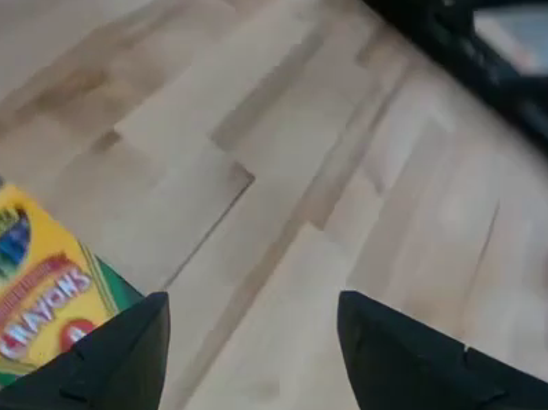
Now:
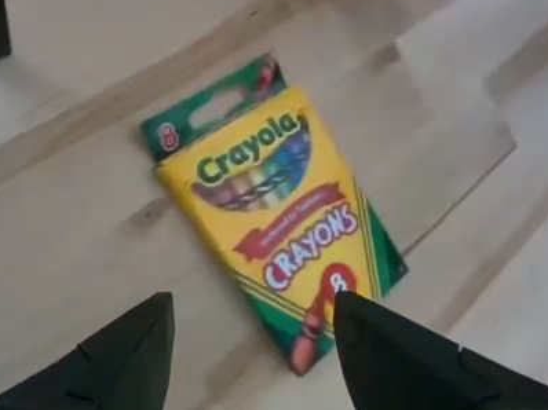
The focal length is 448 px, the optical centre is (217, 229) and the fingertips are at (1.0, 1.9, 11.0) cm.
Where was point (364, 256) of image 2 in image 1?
[102, 306]
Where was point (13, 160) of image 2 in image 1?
out of view
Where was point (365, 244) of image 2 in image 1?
[102, 295]
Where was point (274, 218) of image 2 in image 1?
[1, 297]
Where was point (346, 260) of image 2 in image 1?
[83, 314]
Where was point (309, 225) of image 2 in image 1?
[40, 295]
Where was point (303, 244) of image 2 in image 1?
[36, 312]
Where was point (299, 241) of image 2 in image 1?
[31, 310]
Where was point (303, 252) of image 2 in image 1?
[37, 319]
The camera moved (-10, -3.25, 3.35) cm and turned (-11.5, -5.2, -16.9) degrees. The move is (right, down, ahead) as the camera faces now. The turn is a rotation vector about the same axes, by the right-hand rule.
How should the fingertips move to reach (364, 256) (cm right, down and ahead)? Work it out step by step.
Same point in image 1: (102, 306)
Lens distortion: small
Without the rotation = (102, 306) rotated by (11.5, 5.2, 16.9) degrees = (141, 186)
Parallax in x = 141 - 364 = -223 px
Pixels from centre = 141 - 217 = -76 px
Depth = (focal length * move right - pixels from centre * move ahead) / parallax = (448 * (-10) - (-76) * 3.35) / (-223) = (-4480 - (-254.6)) / (-223) = -4225.4 / (-223) = 18.9 cm
Right of the camera = (x - centre x) * depth / focal length = (364 - 217) * 18.9 / 448 = 6.2 cm
Down from the camera = (y - centre y) * depth / focal length = (256 - 229) * 18.9 / 448 = 1.1 cm
Offset = (right, down, depth) - fingertips = (6.2, 1.1, 18.9) - (1.0, 1.9, 11.0) = (5.2, -0.8, 7.9) cm
Between the fingers? no
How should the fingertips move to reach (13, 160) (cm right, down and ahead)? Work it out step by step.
Same point in image 1: out of view, so can't triangulate
Depth ≈ 15.1 cm
Right of the camera = (x - centre x) * depth / focal length = (13 - 217) * 15.1 / 448 = -6.9 cm
Down from the camera = (y - centre y) * depth / focal length = (160 - 229) * 15.1 / 448 = -2.3 cm
Offset = (right, down, depth) - fingertips = (-6.9, -2.3, 15.1) - (1.0, 1.9, 11.0) = (-7.9, -4.2, 4.1) cm
Between the fingers? no
